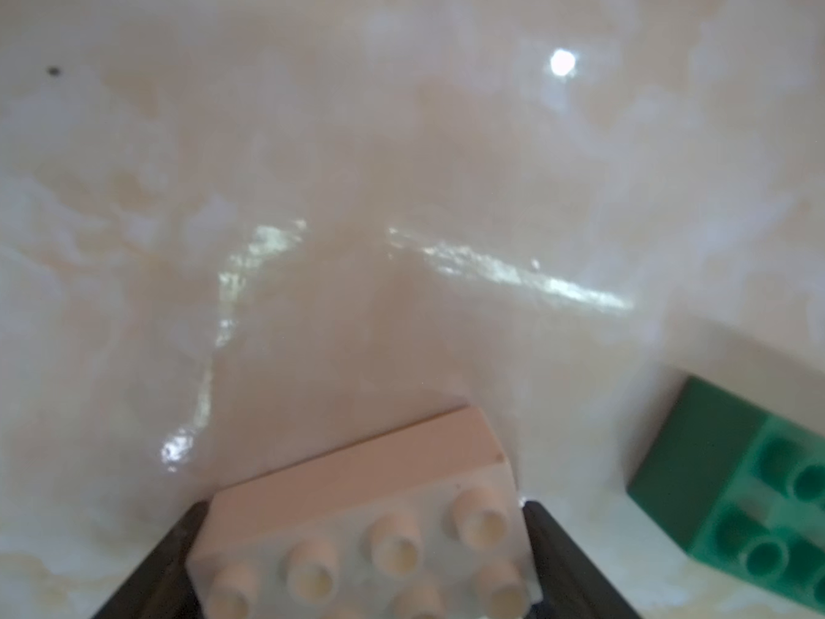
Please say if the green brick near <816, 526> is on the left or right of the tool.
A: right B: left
A
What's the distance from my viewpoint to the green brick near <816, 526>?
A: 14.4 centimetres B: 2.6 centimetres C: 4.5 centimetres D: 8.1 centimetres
D
